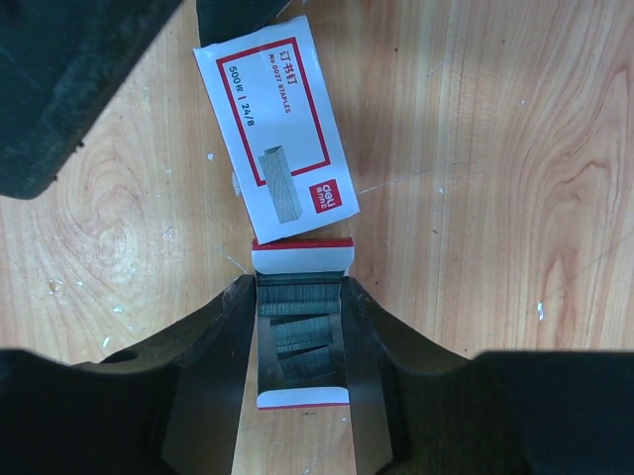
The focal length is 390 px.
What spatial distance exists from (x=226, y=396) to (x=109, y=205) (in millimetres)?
84

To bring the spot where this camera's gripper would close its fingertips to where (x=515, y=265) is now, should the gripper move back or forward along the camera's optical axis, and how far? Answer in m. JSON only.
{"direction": "forward", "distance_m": 0.025}

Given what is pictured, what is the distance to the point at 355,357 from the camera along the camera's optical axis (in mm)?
100

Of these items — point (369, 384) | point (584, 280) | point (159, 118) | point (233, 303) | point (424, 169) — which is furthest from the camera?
point (584, 280)

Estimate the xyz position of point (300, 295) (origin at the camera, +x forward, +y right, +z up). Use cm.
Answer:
(14.8, -0.5, -2.3)

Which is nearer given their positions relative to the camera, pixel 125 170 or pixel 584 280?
pixel 125 170

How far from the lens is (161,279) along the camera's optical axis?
14.7 cm

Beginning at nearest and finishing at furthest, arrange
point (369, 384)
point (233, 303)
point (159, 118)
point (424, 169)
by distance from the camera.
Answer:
point (369, 384), point (233, 303), point (159, 118), point (424, 169)

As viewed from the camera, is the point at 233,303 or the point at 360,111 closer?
the point at 233,303

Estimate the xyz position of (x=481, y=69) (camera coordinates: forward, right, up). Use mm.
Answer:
(152, 67, 66)

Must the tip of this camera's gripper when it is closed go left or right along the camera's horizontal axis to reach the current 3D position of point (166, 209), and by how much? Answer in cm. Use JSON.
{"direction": "left", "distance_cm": 4.8}

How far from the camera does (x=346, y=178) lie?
138mm

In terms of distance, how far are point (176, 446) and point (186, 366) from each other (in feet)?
0.044

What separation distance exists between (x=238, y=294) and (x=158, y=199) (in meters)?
0.050

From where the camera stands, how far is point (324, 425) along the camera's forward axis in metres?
0.174

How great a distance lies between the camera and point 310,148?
13.4 centimetres

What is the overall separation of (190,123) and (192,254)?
1.92 inches

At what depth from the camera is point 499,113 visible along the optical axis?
0.517 ft

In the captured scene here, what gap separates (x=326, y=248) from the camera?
0.144m

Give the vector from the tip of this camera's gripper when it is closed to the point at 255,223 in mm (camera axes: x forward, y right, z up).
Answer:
(-12, -14, 24)

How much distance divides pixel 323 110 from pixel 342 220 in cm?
4.4

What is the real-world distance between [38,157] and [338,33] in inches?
4.62

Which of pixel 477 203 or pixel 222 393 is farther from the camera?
pixel 477 203

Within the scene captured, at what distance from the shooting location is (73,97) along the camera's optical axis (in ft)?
0.144

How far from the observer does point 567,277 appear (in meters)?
0.181

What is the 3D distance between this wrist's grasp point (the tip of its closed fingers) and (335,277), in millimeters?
15

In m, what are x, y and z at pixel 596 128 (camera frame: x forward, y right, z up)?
(0.167, 0.124, 0.047)
